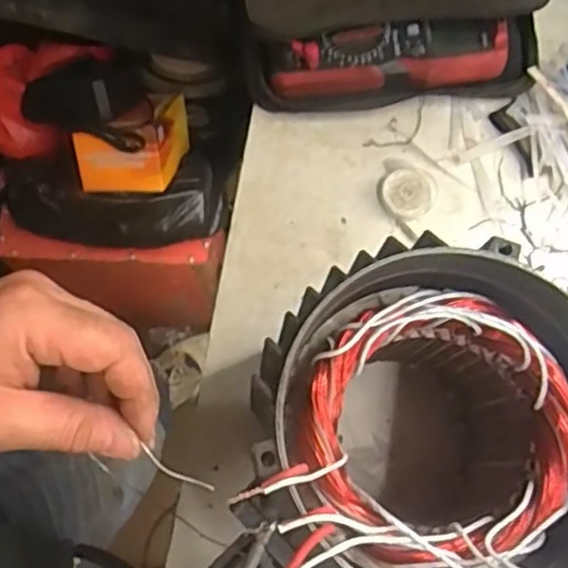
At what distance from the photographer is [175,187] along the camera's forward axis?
83.3cm

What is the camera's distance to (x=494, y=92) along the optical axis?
569 millimetres

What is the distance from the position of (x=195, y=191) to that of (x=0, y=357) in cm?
58.7

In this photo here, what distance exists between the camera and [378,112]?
22.51 inches

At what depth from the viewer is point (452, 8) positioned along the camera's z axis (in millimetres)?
532

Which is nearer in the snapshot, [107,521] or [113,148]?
[107,521]

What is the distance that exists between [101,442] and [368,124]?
1.237 ft

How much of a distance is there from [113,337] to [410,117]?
0.380 m

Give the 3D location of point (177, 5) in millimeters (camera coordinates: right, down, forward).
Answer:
(-108, -283, 693)

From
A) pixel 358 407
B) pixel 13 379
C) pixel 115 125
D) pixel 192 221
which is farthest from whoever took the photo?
pixel 192 221

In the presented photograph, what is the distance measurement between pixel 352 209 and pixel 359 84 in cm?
10.0

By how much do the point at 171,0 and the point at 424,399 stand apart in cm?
46.1

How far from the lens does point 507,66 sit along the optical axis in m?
0.552

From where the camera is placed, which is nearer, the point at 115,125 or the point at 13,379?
the point at 13,379

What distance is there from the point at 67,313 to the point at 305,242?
11.57 inches

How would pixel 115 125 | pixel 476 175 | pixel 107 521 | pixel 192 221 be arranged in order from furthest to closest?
pixel 192 221
pixel 115 125
pixel 107 521
pixel 476 175

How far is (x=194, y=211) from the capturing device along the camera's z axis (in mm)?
846

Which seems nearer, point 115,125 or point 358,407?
point 358,407

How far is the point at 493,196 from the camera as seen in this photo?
562 millimetres

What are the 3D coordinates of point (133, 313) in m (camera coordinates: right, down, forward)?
(-0.270, 0.054, 1.228)

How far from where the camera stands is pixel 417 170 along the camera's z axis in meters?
0.555

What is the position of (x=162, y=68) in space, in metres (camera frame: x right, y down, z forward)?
(-0.152, -0.269, 0.853)

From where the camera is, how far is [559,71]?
1.941 ft
